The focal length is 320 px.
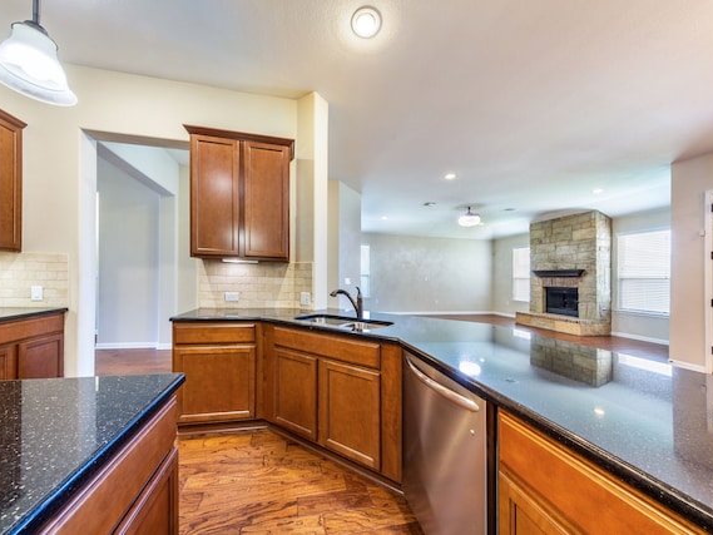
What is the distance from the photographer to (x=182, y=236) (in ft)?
15.9

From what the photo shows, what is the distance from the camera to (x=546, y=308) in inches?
309

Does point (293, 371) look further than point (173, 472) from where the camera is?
Yes

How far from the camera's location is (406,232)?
986 centimetres

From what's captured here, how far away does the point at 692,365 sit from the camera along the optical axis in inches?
159

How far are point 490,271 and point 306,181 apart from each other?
933cm

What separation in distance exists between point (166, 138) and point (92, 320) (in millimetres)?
1618

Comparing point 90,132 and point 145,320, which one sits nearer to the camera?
point 90,132

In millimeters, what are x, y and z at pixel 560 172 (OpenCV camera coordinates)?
(2926, -1364, 4678)

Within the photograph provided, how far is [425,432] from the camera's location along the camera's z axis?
4.78 feet

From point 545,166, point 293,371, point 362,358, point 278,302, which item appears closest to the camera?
point 362,358

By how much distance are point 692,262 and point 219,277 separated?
18.1ft

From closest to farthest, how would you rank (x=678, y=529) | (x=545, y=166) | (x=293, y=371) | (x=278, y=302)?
(x=678, y=529), (x=293, y=371), (x=278, y=302), (x=545, y=166)

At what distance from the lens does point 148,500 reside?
30.2 inches

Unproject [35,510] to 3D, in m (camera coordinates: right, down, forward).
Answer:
(-0.42, 0.32, 0.41)

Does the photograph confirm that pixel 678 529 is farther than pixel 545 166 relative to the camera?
No

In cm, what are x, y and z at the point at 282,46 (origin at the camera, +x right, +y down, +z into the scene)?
(-51, -151, 219)

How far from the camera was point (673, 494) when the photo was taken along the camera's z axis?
0.53 m

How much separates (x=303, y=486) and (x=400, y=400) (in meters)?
0.77

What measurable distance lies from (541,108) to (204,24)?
2.82 metres

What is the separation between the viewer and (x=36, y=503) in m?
0.42

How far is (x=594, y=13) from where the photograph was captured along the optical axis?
191cm

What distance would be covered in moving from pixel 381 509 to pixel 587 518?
1.30m
